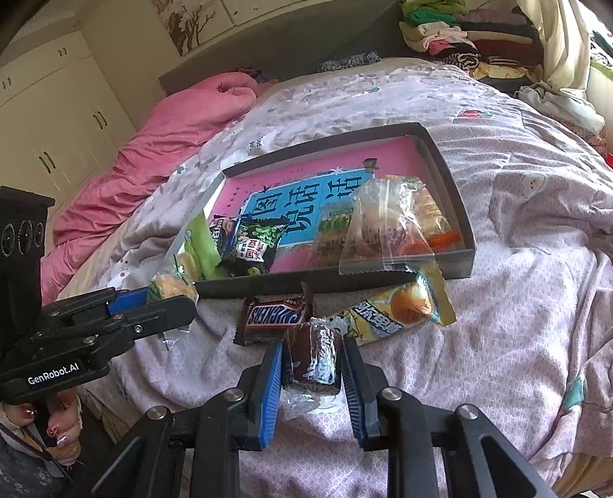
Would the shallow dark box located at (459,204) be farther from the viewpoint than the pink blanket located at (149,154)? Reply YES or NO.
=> NO
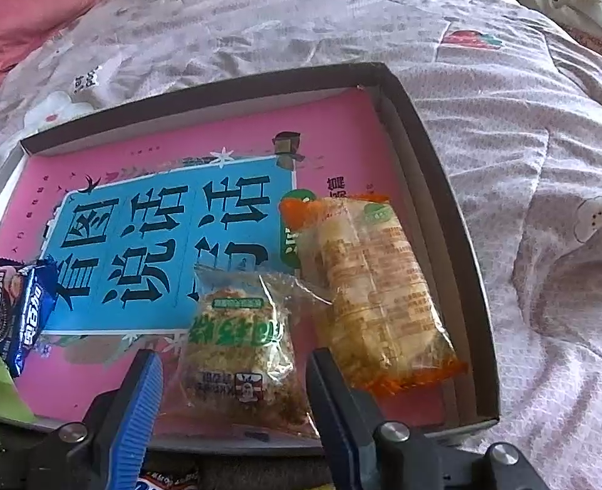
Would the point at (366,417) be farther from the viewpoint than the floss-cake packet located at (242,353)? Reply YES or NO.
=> NO
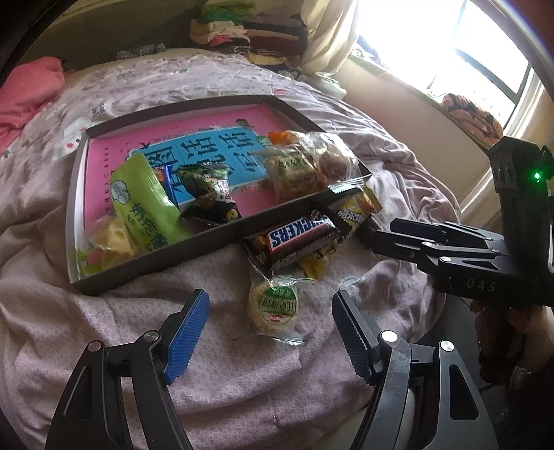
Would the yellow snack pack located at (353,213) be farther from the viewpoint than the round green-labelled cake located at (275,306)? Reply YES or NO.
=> YES
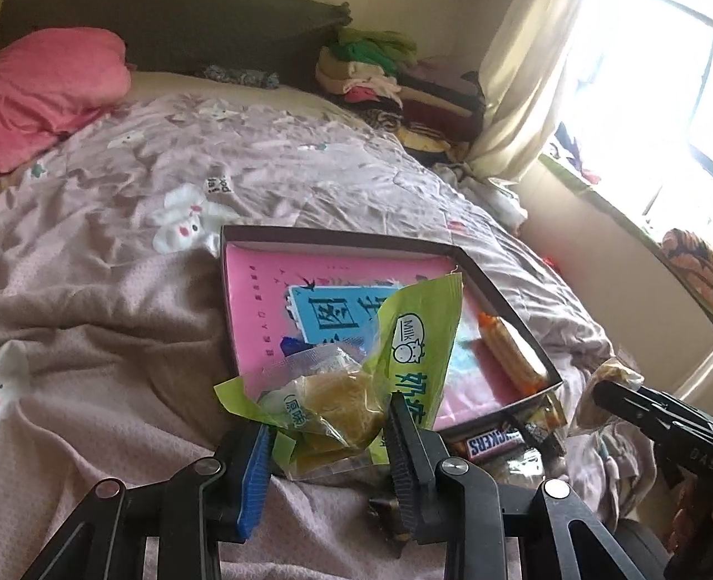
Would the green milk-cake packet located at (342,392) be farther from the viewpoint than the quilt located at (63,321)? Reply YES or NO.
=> NO
